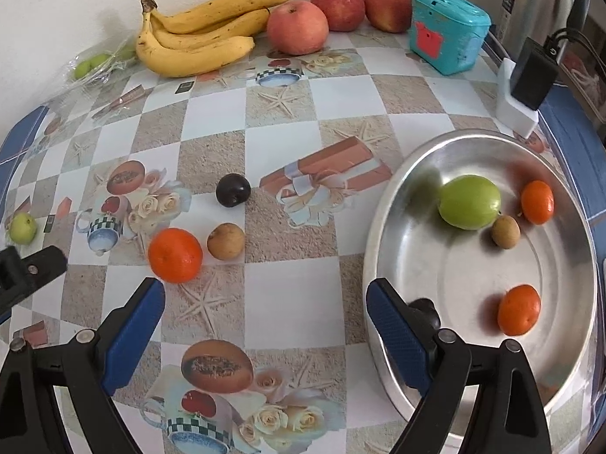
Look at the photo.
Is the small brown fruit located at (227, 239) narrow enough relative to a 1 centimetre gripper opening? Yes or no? no
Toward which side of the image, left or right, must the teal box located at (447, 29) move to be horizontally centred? left
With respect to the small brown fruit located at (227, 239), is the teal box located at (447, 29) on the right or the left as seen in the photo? right
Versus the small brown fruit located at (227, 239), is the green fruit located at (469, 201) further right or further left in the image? right
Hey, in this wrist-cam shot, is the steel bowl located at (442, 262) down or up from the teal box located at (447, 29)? down
